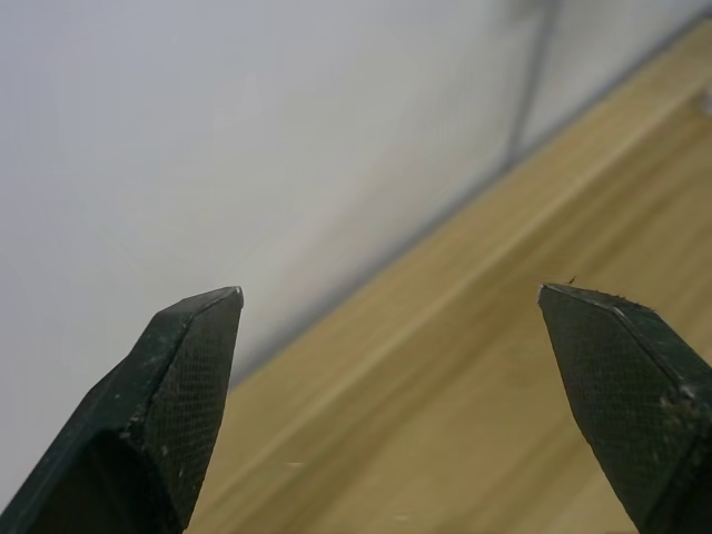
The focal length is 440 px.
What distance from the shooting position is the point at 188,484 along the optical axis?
0.228 feet

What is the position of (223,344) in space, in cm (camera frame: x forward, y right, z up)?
(8.9, -2.6, -1.6)

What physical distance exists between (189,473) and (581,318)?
7.6 centimetres

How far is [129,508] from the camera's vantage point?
6.0cm

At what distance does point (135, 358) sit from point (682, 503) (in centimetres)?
8.2

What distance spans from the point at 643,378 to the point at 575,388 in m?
0.022

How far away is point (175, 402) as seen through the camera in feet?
0.216

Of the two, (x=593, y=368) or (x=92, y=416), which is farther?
(x=593, y=368)

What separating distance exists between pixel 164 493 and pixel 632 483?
0.238 ft

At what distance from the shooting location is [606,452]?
0.250 ft

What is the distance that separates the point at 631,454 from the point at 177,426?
7.2 centimetres

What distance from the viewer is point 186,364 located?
0.228 feet

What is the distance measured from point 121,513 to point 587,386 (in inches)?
3.18

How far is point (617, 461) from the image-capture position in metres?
0.073

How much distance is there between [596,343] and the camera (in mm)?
79

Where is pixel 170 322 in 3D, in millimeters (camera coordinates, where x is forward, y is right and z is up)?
(73, -30, -9)

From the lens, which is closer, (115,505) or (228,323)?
(115,505)

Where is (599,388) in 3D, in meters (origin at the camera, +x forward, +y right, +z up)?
(0.079, 0.045, -0.023)

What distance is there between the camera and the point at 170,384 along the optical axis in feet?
0.212

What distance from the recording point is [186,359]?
7.0 centimetres
